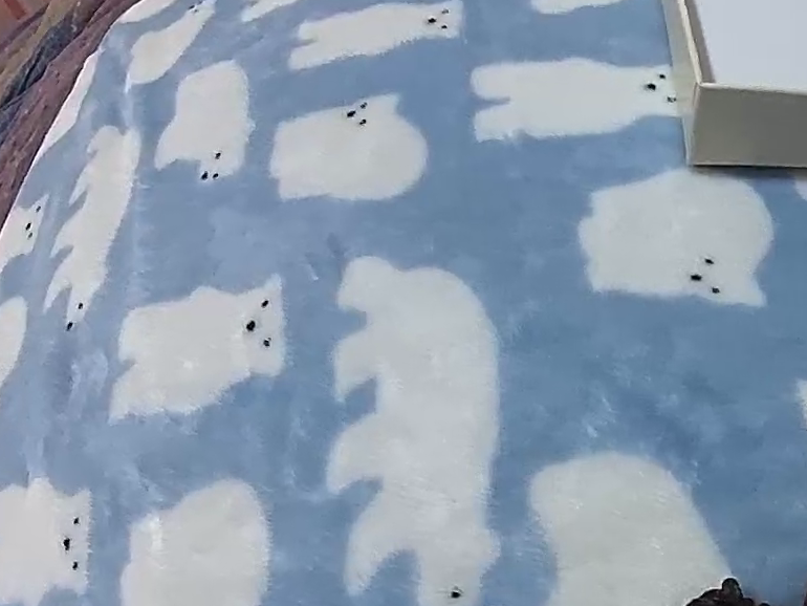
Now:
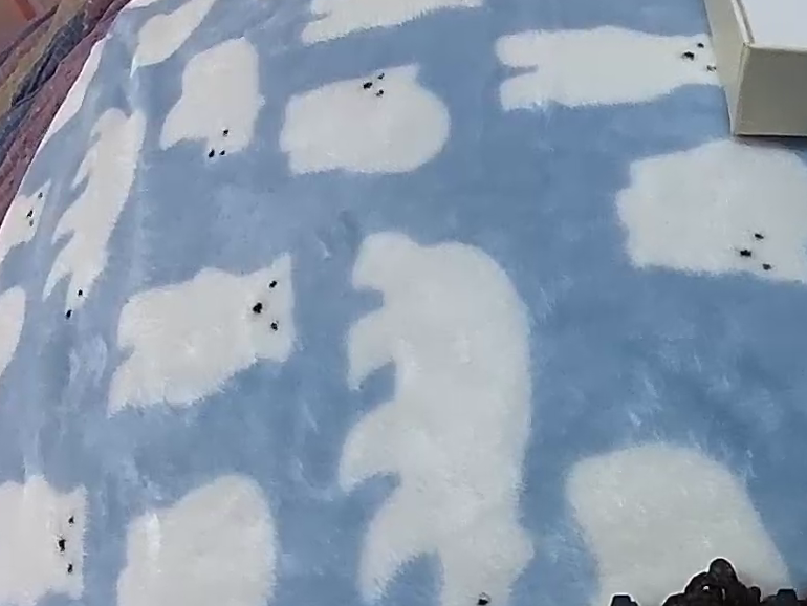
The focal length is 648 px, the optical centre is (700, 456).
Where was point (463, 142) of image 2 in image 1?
[439, 170]
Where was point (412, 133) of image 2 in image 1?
[392, 162]
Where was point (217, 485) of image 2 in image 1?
[214, 489]
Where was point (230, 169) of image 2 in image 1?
[222, 191]
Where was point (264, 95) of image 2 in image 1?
[254, 120]
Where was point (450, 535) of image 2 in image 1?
[425, 535]
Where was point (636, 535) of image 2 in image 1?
[592, 535]
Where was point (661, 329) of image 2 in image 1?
[617, 349]
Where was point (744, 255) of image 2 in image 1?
[695, 279]
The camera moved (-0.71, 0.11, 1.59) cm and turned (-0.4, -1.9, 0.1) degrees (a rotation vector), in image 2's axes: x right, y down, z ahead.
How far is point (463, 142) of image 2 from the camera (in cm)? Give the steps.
Same point in image 1: (439, 170)
Lens distortion: too large to triangulate
Depth by eye: about 16.3 cm
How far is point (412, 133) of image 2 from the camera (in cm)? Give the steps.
Same point in image 1: (392, 162)
Lens distortion: too large to triangulate
Depth by eye: about 16.2 cm
